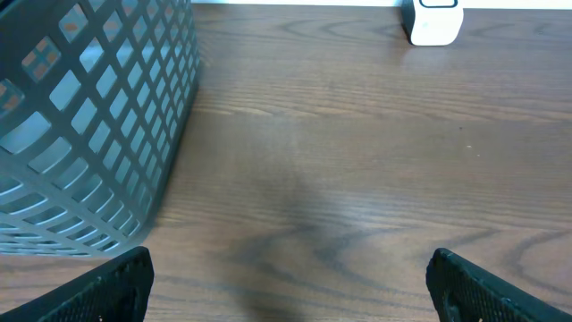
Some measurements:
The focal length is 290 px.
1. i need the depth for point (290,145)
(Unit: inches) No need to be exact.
16
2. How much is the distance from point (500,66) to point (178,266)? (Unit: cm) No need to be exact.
62
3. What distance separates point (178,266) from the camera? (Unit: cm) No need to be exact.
32
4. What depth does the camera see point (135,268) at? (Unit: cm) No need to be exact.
9
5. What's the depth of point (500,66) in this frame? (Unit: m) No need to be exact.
0.53
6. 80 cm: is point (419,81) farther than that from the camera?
No
